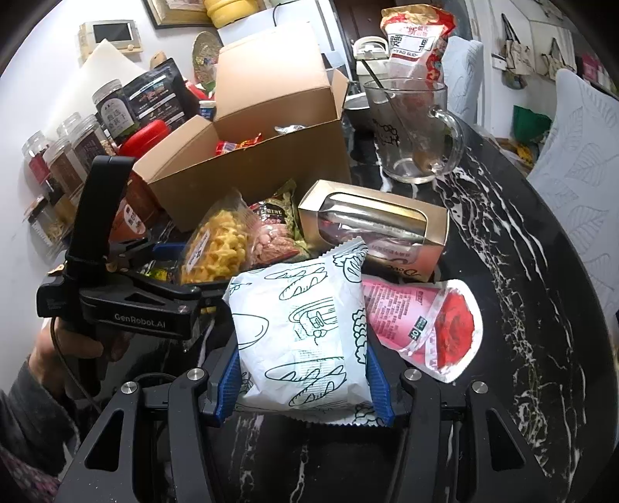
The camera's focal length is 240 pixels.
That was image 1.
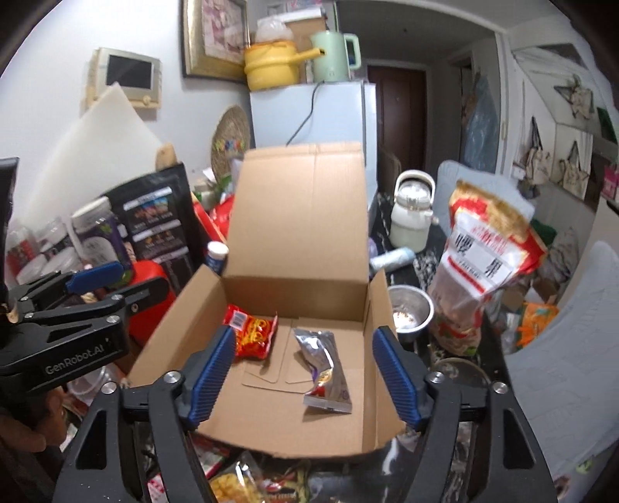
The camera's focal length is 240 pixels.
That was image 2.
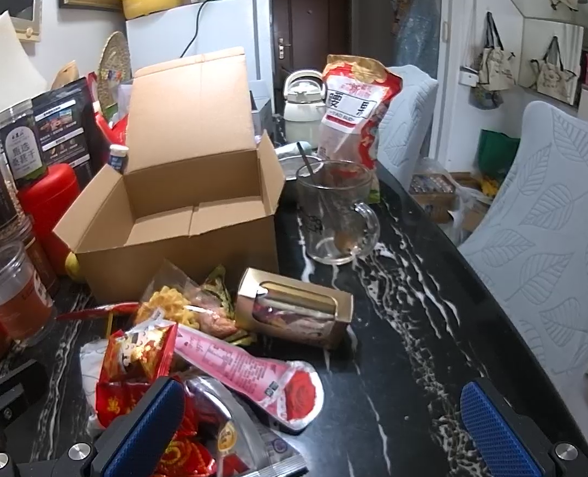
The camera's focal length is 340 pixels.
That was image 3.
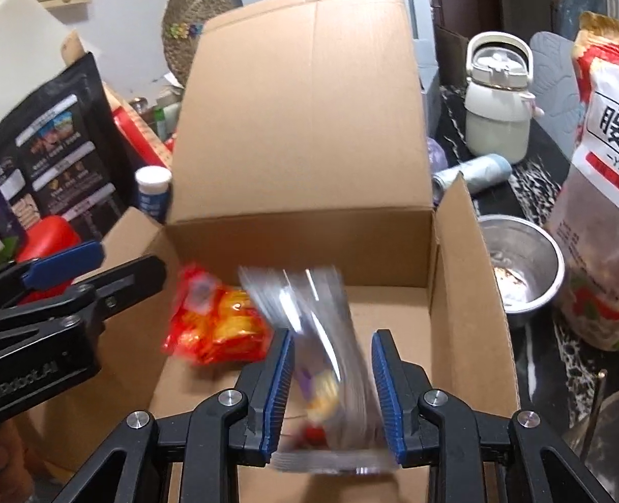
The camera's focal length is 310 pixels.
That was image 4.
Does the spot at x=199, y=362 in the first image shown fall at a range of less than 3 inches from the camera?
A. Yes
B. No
B
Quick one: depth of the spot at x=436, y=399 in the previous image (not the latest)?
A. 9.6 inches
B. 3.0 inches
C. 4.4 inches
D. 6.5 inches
A
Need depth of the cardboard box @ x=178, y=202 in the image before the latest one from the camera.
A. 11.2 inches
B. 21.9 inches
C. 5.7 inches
B
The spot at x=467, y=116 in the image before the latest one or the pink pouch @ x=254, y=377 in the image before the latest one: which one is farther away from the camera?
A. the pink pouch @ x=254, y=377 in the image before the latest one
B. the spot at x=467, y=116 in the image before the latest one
B
